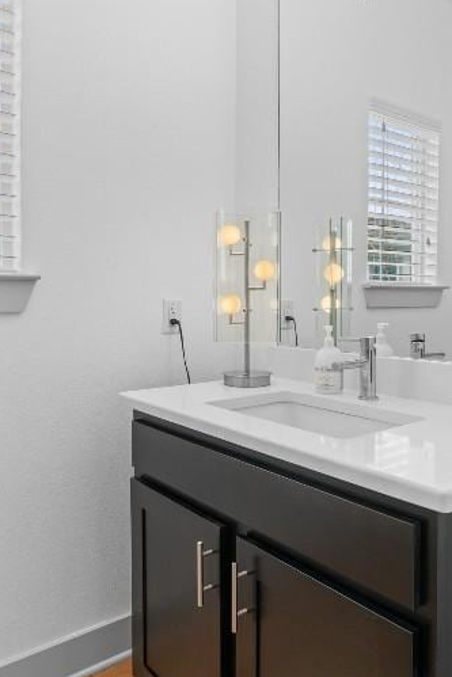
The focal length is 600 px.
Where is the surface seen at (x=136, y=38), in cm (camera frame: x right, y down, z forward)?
(-28, -95, 182)

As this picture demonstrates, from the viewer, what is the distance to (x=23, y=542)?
5.72ft

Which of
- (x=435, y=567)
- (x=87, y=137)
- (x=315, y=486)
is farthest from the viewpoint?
(x=87, y=137)

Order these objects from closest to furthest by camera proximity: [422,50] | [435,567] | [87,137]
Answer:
[435,567]
[422,50]
[87,137]

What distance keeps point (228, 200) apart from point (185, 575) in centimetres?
126

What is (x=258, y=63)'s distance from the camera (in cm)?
201

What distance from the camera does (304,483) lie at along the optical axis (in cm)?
112

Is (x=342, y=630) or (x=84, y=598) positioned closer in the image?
(x=342, y=630)

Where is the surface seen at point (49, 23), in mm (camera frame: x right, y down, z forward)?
(-506, -901, 1633)

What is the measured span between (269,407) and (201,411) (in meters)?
0.30

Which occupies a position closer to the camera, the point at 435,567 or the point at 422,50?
the point at 435,567

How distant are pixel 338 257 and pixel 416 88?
50cm

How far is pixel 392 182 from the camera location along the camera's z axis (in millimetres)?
1575

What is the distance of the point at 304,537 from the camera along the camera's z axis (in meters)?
1.12

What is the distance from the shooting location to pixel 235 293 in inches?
74.0

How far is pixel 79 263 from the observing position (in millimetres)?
1764

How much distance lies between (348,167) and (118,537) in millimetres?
1327

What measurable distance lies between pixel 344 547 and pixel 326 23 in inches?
57.0

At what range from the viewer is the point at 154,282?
6.36 feet

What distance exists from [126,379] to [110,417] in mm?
125

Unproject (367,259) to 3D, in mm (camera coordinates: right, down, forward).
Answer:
(392, -221, 1651)

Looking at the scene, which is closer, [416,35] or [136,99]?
[416,35]

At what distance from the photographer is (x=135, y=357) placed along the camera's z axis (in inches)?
75.6
